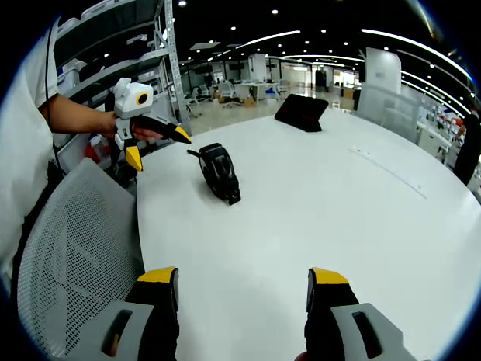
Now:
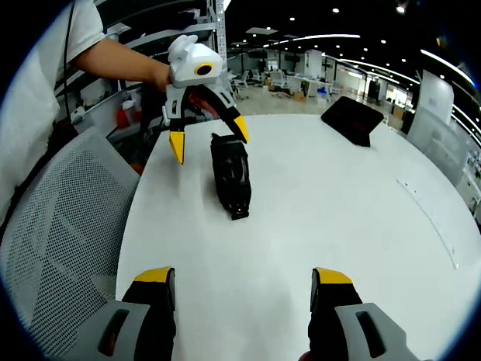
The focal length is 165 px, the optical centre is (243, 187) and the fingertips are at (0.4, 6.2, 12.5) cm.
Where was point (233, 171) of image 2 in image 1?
[224, 167]
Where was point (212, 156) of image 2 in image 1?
[202, 162]
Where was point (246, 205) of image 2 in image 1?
[237, 192]
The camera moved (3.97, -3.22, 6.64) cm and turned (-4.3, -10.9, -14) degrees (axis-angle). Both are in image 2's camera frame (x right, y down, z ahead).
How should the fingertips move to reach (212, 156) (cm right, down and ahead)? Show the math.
Match in image 1: (202, 162)
Lens distortion: small
Corrected for the turn = (202, 162) rotated by (4.3, 10.9, 14) degrees = (242, 145)
Shift in x = 242 − 212 = 30 px
Pixels from centre = 242 − 243 = -1 px
Depth = (focal length × move right − pixels from centre × move ahead) ÷ shift = (165 × 3.97 − (-1) × 6.64) ÷ 30 = (655.05 − (-6.64)) ÷ 30 = 661.69 ÷ 30 = 22.1 cm
Right of the camera ≈ -4.2 cm
Down from the camera ≈ -4.3 cm
Offset = (right, down, depth) − fingertips = (-4.2, -4.3, 22.1) − (0.4, 6.2, 12.5) = (-4.6, -10.5, 9.6) cm
Between the fingers? no
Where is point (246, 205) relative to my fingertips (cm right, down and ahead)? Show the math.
Match in image 1: (237, 192)
Lens distortion: small
Corrected for the turn = (237, 192) rotated by (4.3, 10.9, 14) degrees = (269, 182)
Shift in x = 269 − 246 = 23 px
Pixels from centre = 269 − 243 = 26 px
Depth = (focal length × move right − pixels from centre × move ahead) ÷ shift = (165 × 3.97 − 26 × 6.64) ÷ 23 = (655.05 − 172.64) ÷ 23 = 482.41 ÷ 23 = 21.0 cm
Right of the camera = (x − centre x) × depth ÷ focal length = (246 − 243) × 21.0 ÷ 165 = 0.4 cm
Down from the camera = (y − centre y) × depth ÷ focal length = (205 − 187) × 21.0 ÷ 165 = 2.3 cm
Offset = (right, down, depth) − fingertips = (0.4, 2.3, 21.0) − (0.4, 6.2, 12.5) = (0.0, -3.9, 8.5) cm
Between the fingers? no
